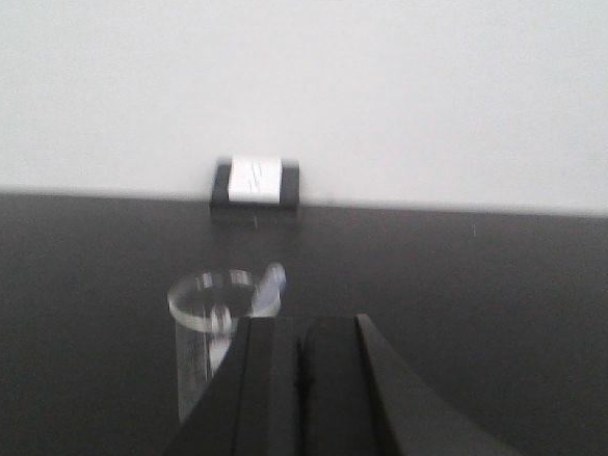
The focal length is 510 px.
<question>depth of the spot at pixel (247, 71)
Measure in mm. Number only.</question>
<answer>844</answer>
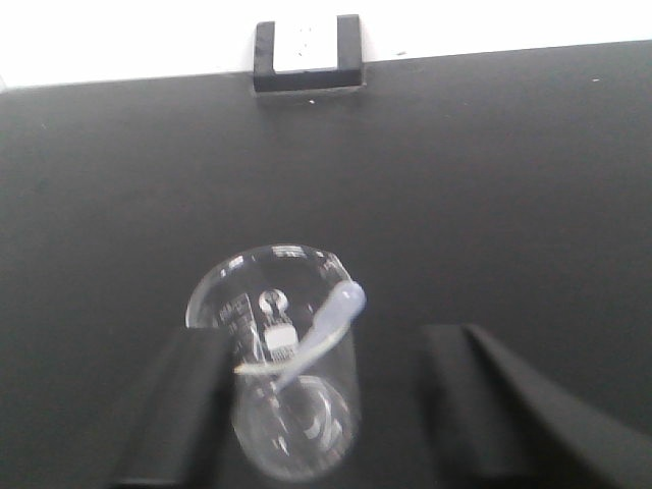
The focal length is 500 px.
<question>depth of the spot at pixel (170, 409)
Measure in mm. Number only.</question>
<answer>85</answer>
